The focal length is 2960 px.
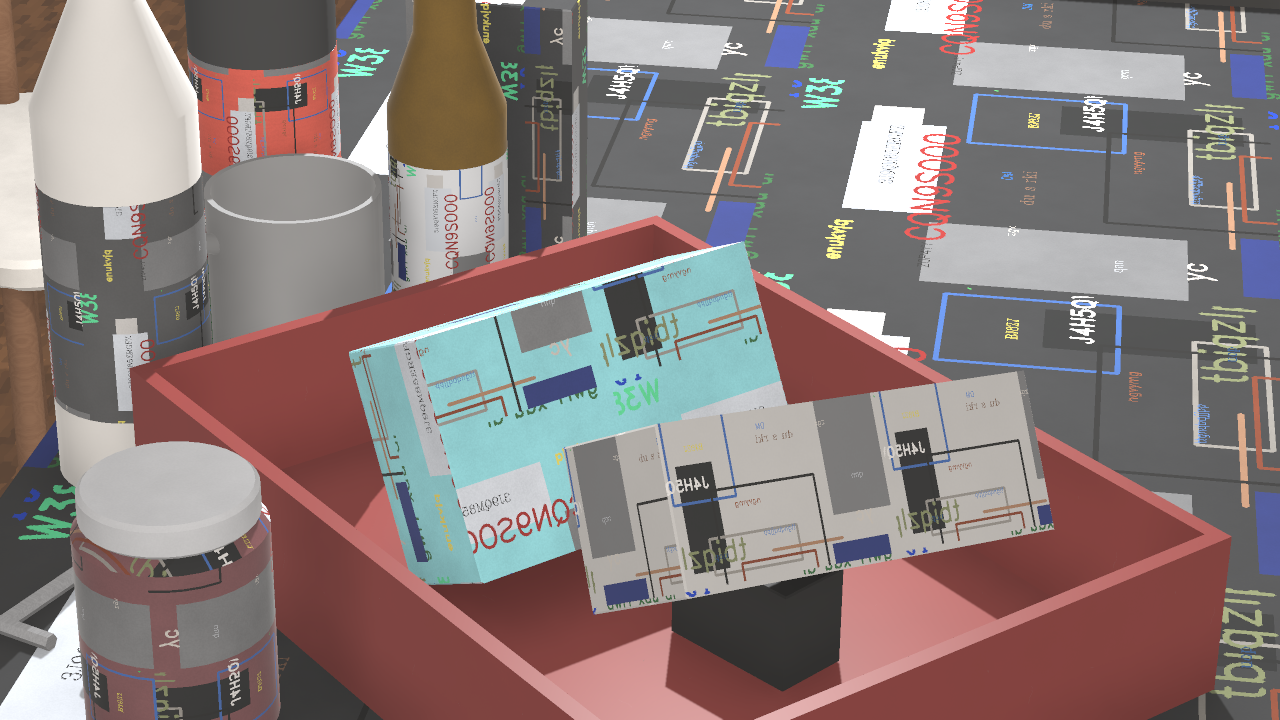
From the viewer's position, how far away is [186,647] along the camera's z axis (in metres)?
1.169

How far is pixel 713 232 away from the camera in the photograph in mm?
1679

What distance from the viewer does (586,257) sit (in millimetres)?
1486

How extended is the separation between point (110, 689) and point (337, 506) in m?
0.224

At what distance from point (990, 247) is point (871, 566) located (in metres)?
0.368

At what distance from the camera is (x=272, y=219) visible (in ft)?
4.967

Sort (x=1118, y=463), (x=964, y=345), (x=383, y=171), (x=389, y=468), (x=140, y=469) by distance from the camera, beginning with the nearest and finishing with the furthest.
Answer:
(x=140, y=469) < (x=389, y=468) < (x=1118, y=463) < (x=964, y=345) < (x=383, y=171)

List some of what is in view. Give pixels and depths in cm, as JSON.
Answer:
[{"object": "box", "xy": [805, 489], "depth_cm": 117.3}]

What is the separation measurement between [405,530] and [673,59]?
0.676 m

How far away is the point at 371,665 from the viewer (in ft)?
4.035

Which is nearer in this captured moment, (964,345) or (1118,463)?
(1118,463)

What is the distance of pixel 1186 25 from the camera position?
198.9cm

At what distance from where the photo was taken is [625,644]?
4.209 feet

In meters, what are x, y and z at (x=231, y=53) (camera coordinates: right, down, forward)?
(-0.204, -0.153, 1.483)

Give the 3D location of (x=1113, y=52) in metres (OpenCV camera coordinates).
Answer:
(0.310, -0.201, 1.942)

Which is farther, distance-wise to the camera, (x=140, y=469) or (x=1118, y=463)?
(x=1118, y=463)

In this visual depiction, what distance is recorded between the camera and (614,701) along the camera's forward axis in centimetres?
124.3

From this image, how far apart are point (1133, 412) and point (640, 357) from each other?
299mm
